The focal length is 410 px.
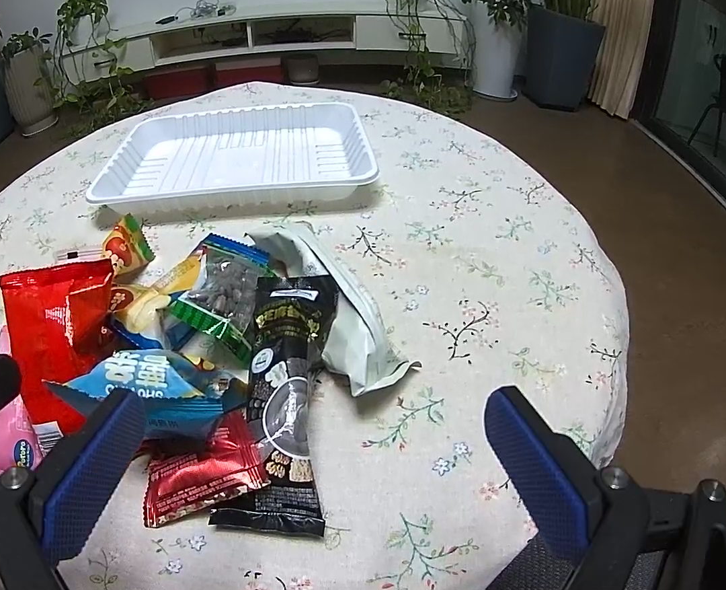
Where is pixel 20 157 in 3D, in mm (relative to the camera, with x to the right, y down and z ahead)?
(-1696, -681, 1449)

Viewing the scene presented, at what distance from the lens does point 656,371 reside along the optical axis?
0.861 metres

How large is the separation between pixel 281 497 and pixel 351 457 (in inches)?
1.83

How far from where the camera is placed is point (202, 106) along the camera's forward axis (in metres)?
0.538

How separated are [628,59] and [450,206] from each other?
7.817 feet

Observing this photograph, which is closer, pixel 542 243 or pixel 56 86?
pixel 542 243

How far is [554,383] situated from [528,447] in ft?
0.589

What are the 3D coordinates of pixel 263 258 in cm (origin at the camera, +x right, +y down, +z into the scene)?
(-7.0, -2.6, 28.7)

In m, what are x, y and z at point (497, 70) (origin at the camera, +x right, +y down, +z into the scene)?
(0.725, -1.129, 1.816)

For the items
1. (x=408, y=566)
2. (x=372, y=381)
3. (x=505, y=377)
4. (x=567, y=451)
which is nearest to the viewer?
(x=567, y=451)

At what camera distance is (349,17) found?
1.633 metres

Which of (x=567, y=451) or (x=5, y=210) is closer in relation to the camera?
(x=567, y=451)

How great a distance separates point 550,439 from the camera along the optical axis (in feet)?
0.269

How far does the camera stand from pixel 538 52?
173.3 centimetres

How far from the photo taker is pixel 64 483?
57mm

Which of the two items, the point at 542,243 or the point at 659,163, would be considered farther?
the point at 659,163

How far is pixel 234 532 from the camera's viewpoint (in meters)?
0.168

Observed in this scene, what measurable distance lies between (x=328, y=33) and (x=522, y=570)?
2204 millimetres

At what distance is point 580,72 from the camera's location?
1.771 meters

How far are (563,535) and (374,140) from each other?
1.506 feet

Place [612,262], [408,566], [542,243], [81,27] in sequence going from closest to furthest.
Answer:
[408,566], [542,243], [612,262], [81,27]

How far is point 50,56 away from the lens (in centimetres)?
140.2

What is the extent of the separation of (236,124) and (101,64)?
1.787m
